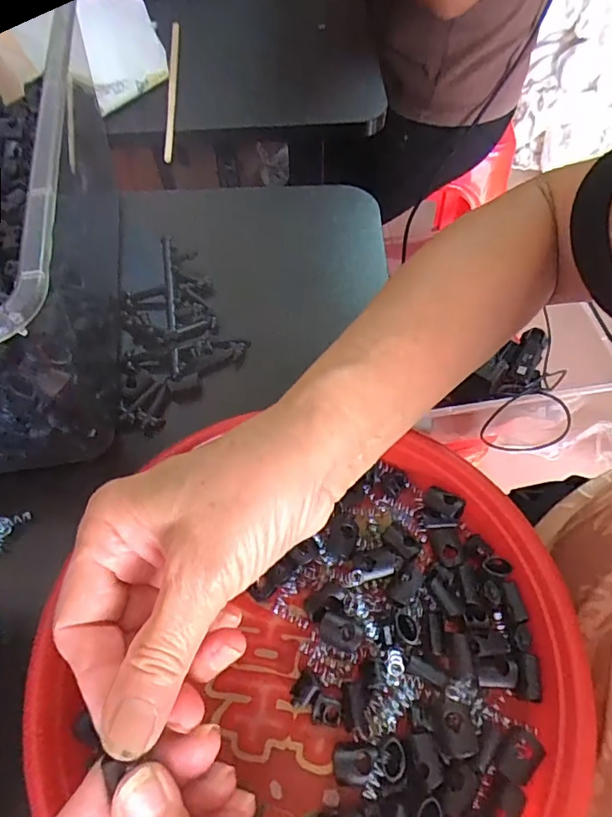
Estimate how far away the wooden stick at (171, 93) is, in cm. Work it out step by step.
Edge pixels: (176, 22), (167, 164)
Physical size ~ 13.4 cm
Apparent size = sqrt((176 - 167)**2 + (164 - 22)**2) = 142 px
Focal length ~ 510 px
Distance from the camera = focal length * physical size / apparent size = 510 * 13.4 / 142 = 48.1 cm
